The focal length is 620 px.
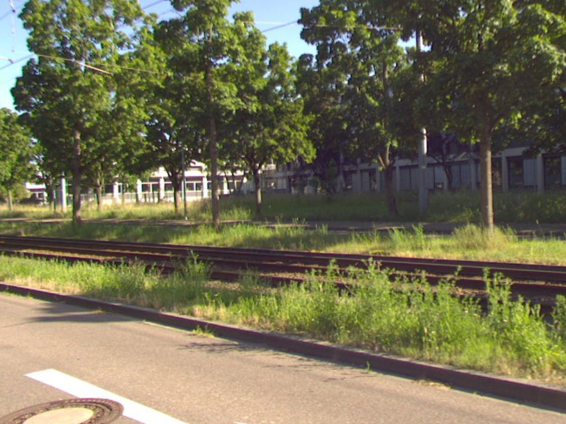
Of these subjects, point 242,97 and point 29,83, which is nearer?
point 242,97

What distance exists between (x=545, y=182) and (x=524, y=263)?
114ft

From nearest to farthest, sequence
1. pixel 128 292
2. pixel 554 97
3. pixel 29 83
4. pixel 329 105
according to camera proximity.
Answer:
pixel 128 292, pixel 554 97, pixel 29 83, pixel 329 105

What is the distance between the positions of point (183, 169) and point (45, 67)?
16.6m

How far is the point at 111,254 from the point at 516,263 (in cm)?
1288

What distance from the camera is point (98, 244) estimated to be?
26.1 m

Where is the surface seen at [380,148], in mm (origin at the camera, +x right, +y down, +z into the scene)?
(6090, -3810, 37870)

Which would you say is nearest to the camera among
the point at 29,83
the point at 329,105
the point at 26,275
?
the point at 26,275

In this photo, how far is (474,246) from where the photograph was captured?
15014mm

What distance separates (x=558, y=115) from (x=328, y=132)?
43.6ft

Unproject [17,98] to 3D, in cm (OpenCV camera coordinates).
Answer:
(-1318, -558, 3263)

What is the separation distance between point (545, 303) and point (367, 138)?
23136 millimetres

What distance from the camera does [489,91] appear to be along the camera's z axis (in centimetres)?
1414

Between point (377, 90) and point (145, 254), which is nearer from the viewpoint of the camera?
point (145, 254)

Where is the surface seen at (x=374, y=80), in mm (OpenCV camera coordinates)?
(4593, -6391, 30545)

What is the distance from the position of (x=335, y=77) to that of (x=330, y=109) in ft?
6.55

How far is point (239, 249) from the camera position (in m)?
19.7

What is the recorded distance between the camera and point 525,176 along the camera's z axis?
45894mm

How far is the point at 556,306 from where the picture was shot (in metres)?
8.64

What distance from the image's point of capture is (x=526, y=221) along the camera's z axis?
87.9 feet

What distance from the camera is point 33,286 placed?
37.4ft

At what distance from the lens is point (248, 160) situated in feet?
143
